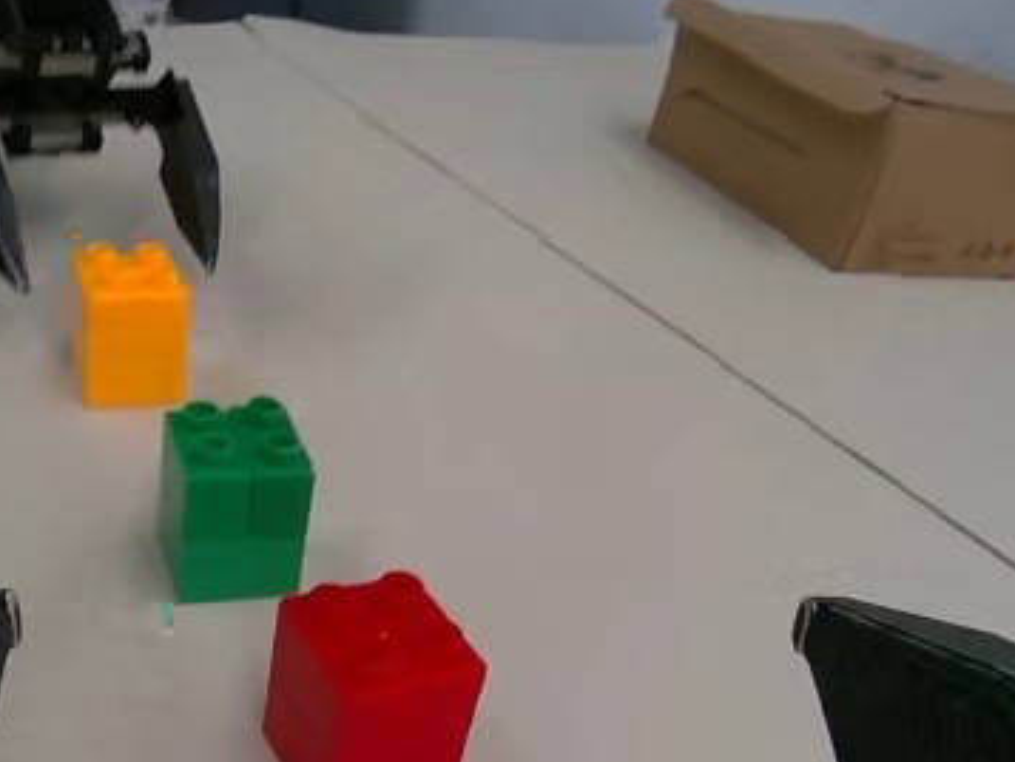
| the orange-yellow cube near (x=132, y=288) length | 5 cm |
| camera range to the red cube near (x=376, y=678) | 20 cm |
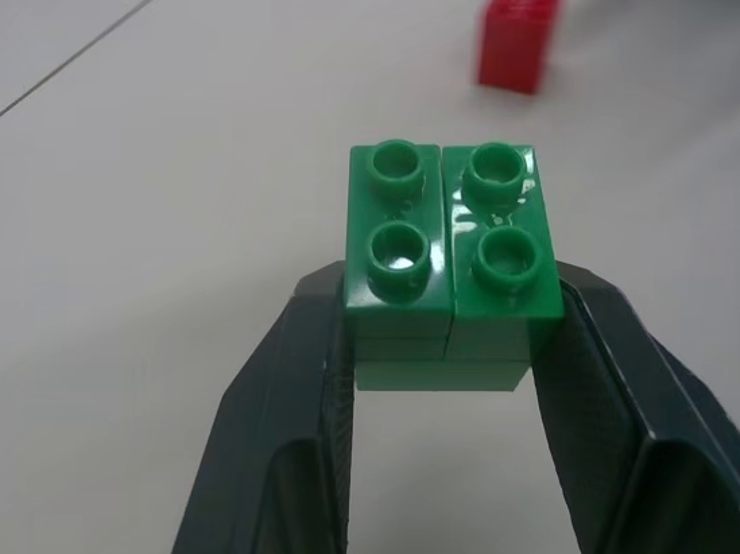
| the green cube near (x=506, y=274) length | 4 cm |
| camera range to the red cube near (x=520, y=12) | 22 cm |
